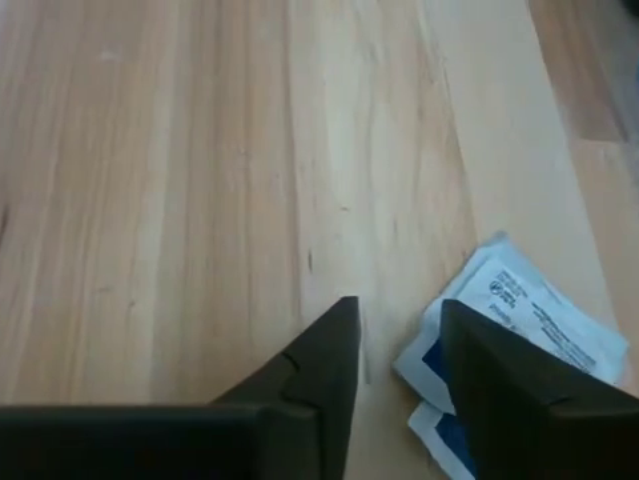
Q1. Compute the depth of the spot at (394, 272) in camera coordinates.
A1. Roughly 9.5cm.

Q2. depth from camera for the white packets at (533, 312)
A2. Maybe 9.6cm.

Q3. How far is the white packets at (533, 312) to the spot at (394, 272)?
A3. Looks like 3.4cm.

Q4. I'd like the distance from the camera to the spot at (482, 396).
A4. Close to 7.6cm.

